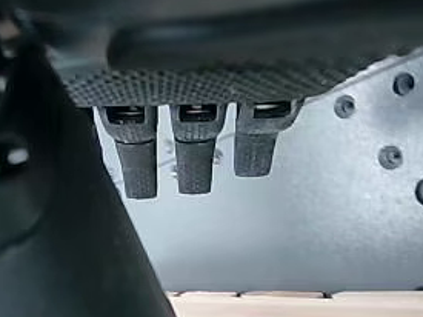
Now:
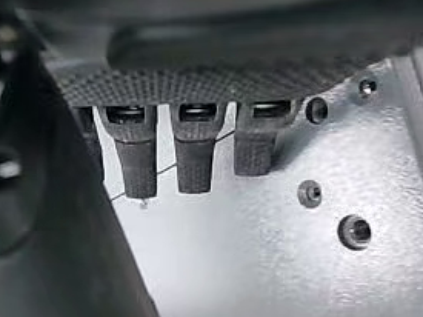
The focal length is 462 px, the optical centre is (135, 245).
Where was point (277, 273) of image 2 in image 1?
[355, 225]
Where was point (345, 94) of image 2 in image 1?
out of view
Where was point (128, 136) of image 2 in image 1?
on the gripper
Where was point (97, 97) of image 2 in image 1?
on the gripper
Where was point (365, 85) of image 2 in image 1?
out of view
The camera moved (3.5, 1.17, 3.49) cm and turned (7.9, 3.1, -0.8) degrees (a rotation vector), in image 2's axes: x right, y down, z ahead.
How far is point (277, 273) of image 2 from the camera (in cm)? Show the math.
In image 1: (355, 225)
Lens distortion: small
Without the rotation = (355, 225) rotated by (-7.9, -3.1, 0.8) degrees = (326, 291)
Parallax in x = 326 − 277 = 49 px
Pixels from centre = 326 − 135 = 191 px
Depth = (focal length × move right − pixels from centre × move ahead) / parallax = (462 × 3.5 − 191 × 3.49) / 49 = (1617 − 666.59) / 49 = 950.41 / 49 = 19.4 cm
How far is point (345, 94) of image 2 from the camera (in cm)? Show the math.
In image 1: out of view, so can't triangulate
Estimated depth ≈ 17.1 cm
